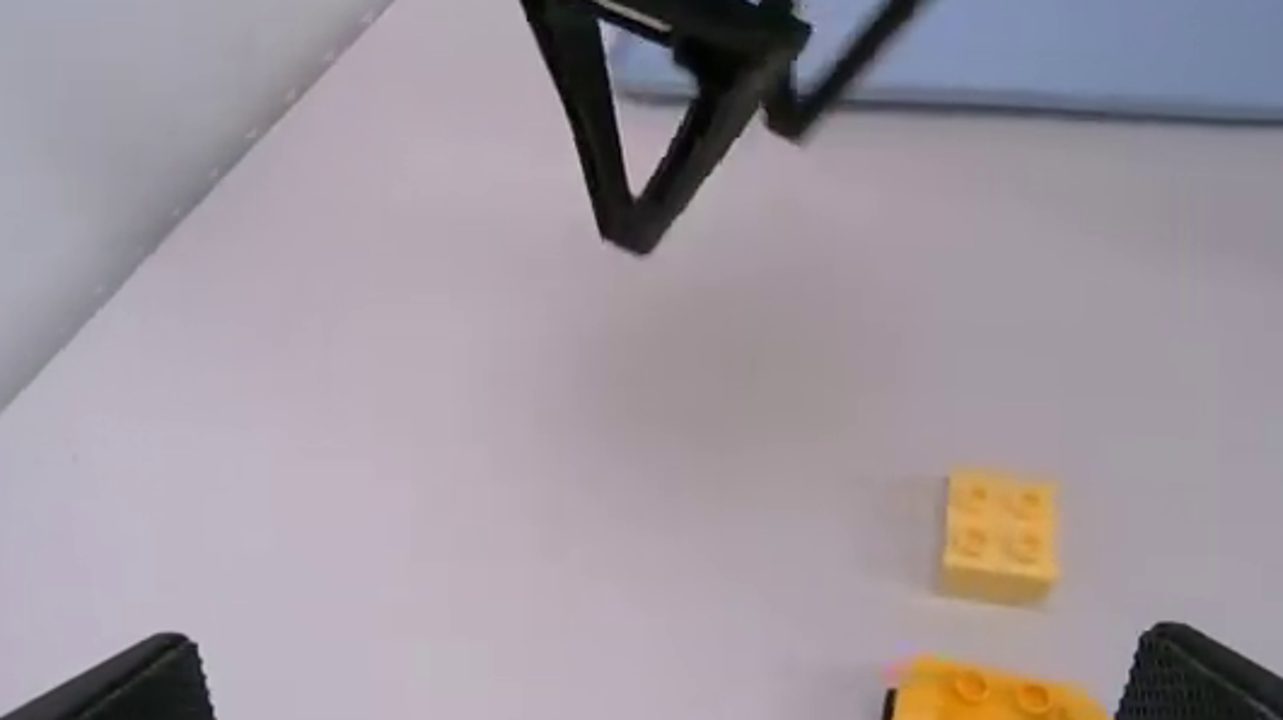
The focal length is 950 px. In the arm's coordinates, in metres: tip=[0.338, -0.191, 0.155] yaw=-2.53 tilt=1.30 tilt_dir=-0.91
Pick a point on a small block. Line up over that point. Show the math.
Small block: pixel (1001, 540)
Spot straight below the gripper: below the image
Offset right in the image ≈ 0.072 m
Offset up in the image ≈ 0.129 m
Image right, in the arm's axes = (cos(yaw), sin(yaw)) = (cos(-2.53), sin(-2.53)) = (-0.819, -0.574)
Image up, in the arm's axes = (-sin(yaw), cos(yaw)) = (0.574, -0.819)
Move = offset right × image right + offset up × image up = 0.072 × (-0.819, -0.574) + 0.129 × (0.574, -0.819) = (0.015, -0.147) m
Target = tip + move = (0.338, -0.191) + (0.015, -0.147) = (0.353, -0.338) m
Length of the move = √(0.015² + (-0.147)²) = 0.148 m
Already lined up (within 0.02 m)? 0.148 ≥ 0.02, so no
